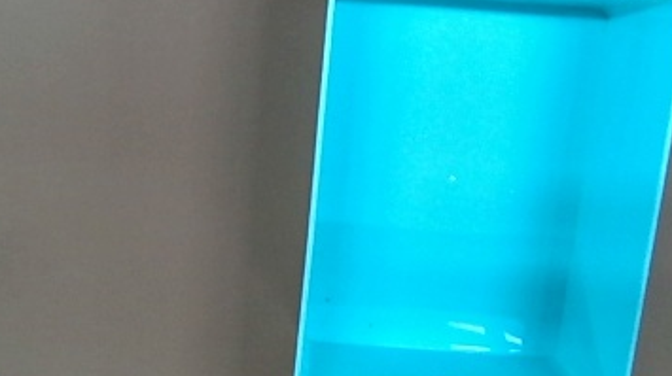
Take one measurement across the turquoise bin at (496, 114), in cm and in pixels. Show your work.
Real span ≈ 24.1 cm
Opposite edges: (313, 187), (656, 219)
Apparent span = √((656 - 313)² + (219 - 187)²) = 344 px
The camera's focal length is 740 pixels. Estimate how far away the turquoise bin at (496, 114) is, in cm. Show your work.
Depth = focal length · real span / apparent span = 740 · 24.1 / 344 = 51.8 cm
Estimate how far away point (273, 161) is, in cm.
56.8
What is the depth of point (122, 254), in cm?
58.1
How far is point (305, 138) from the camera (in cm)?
56.5
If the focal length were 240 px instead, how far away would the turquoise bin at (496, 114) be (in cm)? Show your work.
Depth = focal length · real span / apparent span = 240 · 24.1 / 344 = 16.8 cm
